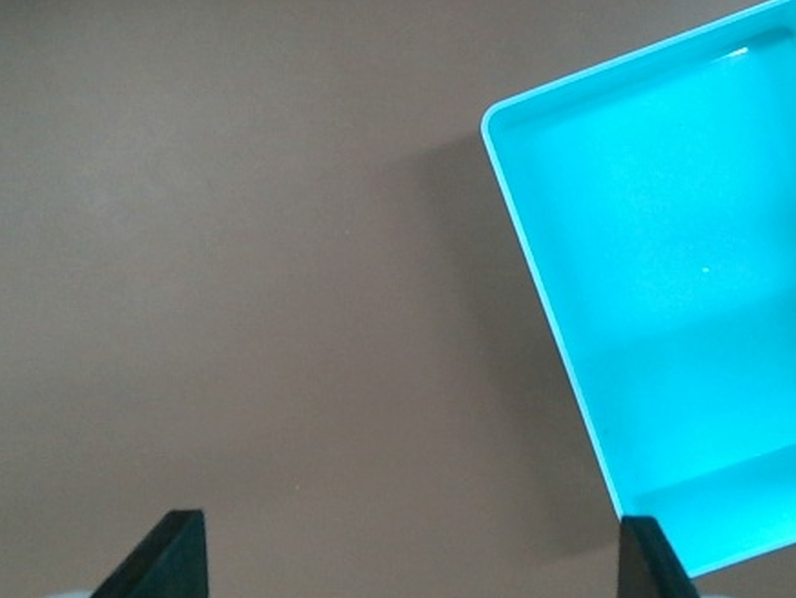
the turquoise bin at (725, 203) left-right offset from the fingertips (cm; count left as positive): -20
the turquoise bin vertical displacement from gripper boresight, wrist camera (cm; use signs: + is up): 7
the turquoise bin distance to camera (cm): 51
